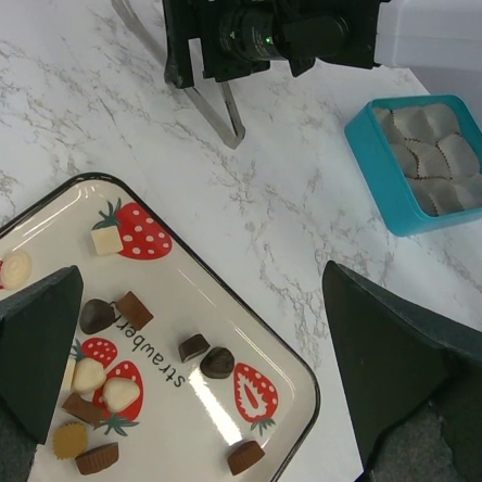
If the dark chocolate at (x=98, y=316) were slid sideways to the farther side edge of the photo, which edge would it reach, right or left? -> right
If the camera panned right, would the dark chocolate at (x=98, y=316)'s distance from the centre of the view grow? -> yes
